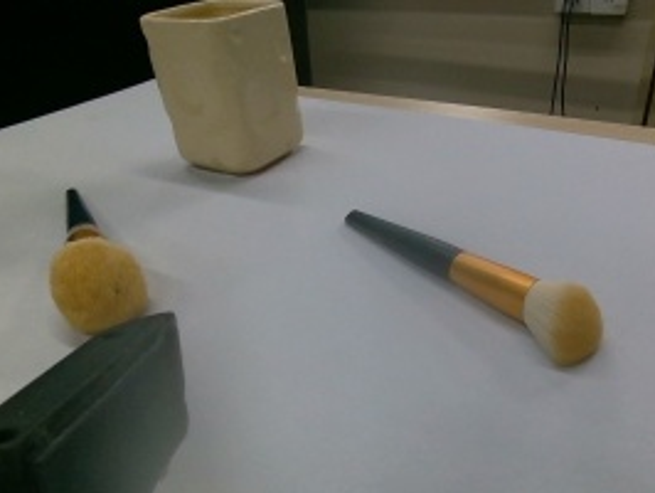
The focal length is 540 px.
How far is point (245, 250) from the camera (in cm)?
31.4
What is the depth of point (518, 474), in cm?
18.1
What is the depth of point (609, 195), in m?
0.342
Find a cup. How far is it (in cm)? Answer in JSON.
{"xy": [217, 40], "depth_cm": 34.3}
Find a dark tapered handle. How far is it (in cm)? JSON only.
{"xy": [427, 252], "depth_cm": 27.8}
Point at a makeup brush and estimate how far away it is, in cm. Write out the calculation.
Pixel: (99, 287)
Edge pixels: (53, 297), (114, 243)
Size in the image = sqrt((114 - 53)**2 + (297 - 243)**2) = 81 px
True size ~ 3.6 cm
Distance from the camera = focal length * true size / size in the image = 540 * 3.6 / 81 = 24.0 cm
